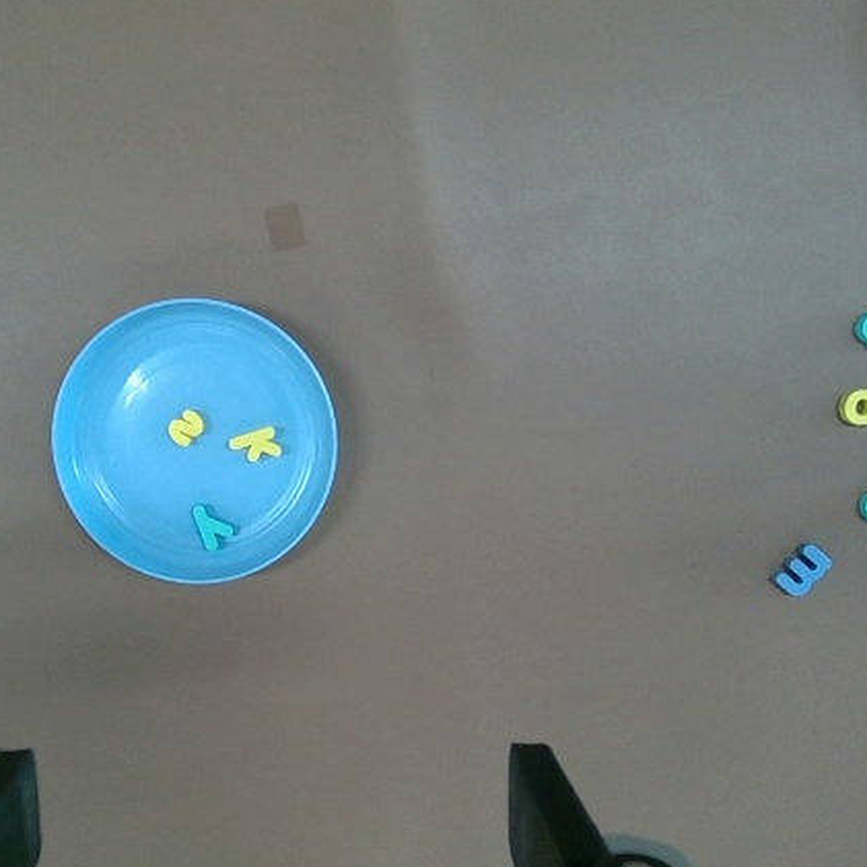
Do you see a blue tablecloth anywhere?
No.
